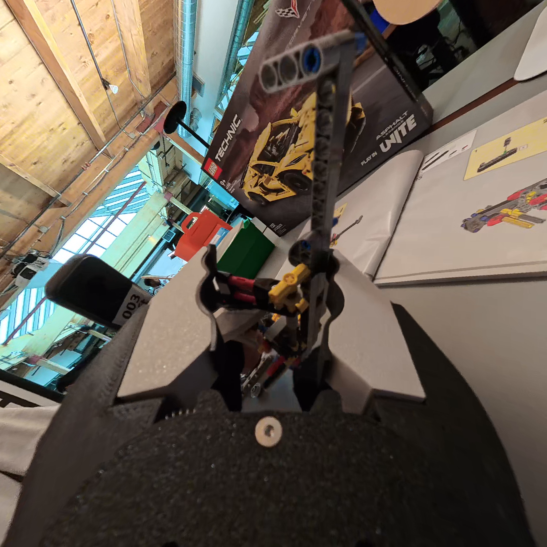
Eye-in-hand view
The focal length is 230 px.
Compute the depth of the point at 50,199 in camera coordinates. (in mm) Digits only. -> 4102
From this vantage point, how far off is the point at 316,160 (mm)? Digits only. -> 87
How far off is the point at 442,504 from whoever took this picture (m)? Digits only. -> 0.040
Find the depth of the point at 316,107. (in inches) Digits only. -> 3.0
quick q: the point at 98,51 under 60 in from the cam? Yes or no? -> No.
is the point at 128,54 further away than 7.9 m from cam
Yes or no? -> No.
